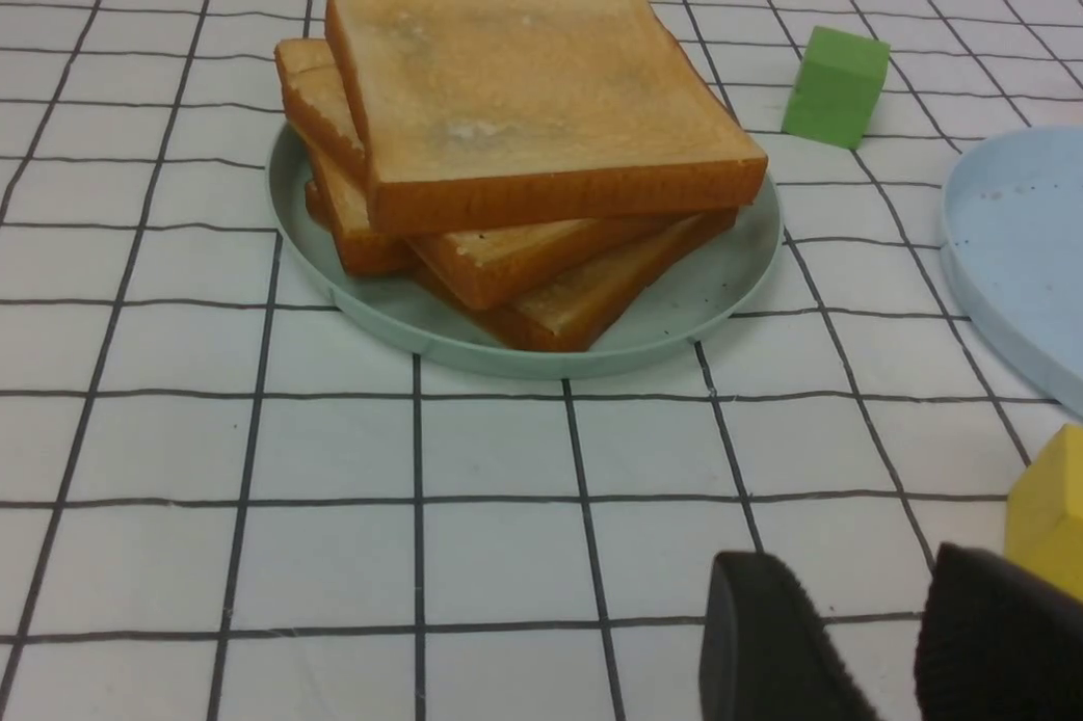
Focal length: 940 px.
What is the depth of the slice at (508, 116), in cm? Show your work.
Actual size ≈ 12.1 cm
Opposite edges: (353, 116), (730, 116)
Size in pixels = 730 - 353 = 377 px
Distance from the camera = focal length × actual size / size in pixels = 940 × 12.1 / 377 = 30.2 cm
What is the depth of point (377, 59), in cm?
29.2
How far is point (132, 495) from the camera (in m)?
0.26
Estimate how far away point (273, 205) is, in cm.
32.3
